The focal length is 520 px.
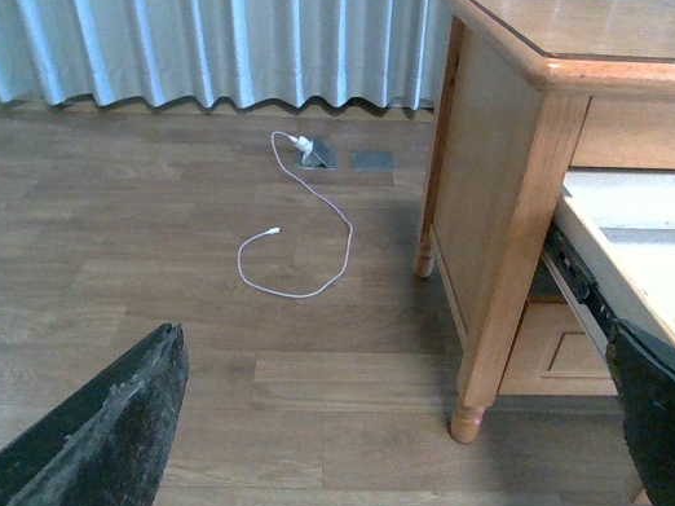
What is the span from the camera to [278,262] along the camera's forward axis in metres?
1.037

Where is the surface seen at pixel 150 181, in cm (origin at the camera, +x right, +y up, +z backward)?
(-47.6, 18.1, -130.6)

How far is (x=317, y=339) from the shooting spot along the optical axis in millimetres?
862

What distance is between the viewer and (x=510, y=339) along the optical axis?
1.844 ft

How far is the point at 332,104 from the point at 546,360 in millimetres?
1288

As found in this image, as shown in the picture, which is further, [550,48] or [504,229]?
[504,229]

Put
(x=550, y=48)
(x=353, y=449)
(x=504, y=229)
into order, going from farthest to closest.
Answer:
(x=353, y=449)
(x=504, y=229)
(x=550, y=48)

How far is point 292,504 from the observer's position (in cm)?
62.7

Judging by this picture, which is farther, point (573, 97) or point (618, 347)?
point (573, 97)

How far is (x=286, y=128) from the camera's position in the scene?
5.294ft

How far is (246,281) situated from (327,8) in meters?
0.987

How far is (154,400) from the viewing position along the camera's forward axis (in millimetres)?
89

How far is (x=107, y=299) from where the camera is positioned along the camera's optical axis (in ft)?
3.062

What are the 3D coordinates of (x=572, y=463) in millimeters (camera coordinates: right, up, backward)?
(306, -275, -674)

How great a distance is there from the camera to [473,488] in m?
0.645

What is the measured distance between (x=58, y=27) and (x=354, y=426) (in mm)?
1513

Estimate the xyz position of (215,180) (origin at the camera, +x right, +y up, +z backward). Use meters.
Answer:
(-0.314, 0.186, -1.321)

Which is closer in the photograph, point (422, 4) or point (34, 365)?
point (34, 365)

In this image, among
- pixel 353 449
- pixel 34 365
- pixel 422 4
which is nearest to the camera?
pixel 353 449

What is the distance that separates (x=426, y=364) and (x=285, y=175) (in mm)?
709

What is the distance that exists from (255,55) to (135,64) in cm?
38.4

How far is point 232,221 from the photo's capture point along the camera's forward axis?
1.156m

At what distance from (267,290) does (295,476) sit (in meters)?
0.382
